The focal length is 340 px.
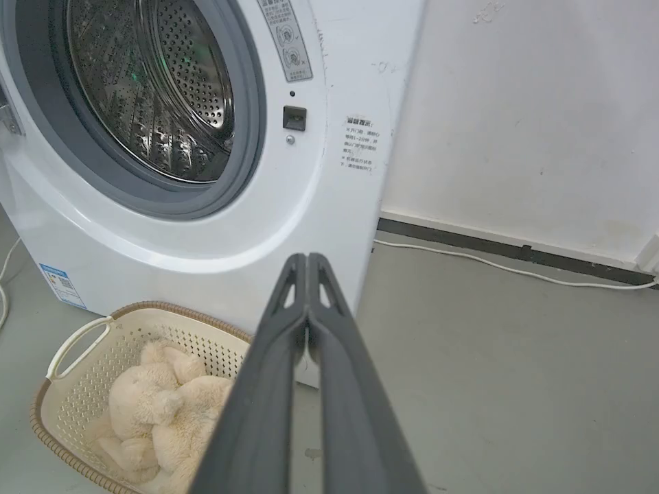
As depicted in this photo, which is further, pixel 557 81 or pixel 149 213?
pixel 557 81

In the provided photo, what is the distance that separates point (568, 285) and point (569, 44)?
1.761 ft

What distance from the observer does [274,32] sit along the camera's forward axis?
1.017 feet

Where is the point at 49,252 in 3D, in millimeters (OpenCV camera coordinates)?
(-518, 7, 575)

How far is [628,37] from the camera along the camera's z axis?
63.8 centimetres

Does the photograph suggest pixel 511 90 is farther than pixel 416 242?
No

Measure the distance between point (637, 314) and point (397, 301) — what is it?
0.57 m

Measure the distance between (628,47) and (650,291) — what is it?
1.989 ft

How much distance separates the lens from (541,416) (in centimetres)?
62.3

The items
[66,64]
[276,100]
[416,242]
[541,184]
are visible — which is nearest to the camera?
[276,100]

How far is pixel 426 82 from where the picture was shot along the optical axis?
75.3 cm

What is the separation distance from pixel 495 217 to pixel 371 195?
630mm

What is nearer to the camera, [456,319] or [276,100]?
[276,100]

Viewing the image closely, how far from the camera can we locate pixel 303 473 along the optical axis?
498 mm

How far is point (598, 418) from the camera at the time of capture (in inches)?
24.67

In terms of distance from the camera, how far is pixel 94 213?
50.6 cm

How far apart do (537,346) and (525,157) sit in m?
0.41

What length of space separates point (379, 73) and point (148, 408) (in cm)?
50.0

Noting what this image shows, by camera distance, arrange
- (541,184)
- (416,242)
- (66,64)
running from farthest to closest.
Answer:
(416,242) > (541,184) > (66,64)

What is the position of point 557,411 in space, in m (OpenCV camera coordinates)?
(0.420, 0.304, 0.632)

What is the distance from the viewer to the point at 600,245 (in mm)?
839

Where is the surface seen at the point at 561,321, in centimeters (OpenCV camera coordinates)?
(52.8, 17.1, 80.0)

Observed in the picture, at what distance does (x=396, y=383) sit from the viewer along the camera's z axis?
25.59 inches
